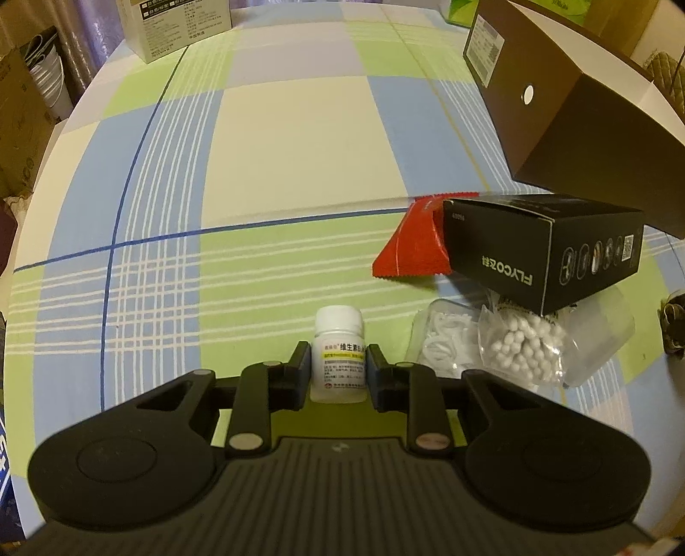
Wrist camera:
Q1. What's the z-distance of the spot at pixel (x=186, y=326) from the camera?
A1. I'd estimate 0.173 metres.

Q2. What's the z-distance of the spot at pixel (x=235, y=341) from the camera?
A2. I'd estimate 0.172 metres.

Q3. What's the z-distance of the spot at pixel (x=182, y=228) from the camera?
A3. I'd estimate 0.200 metres.

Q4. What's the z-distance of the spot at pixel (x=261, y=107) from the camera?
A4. I'd estimate 0.255 metres.

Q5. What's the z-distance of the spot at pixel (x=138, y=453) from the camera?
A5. I'd estimate 0.049 metres.

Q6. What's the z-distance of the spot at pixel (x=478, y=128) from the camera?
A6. I'd estimate 0.267 metres.

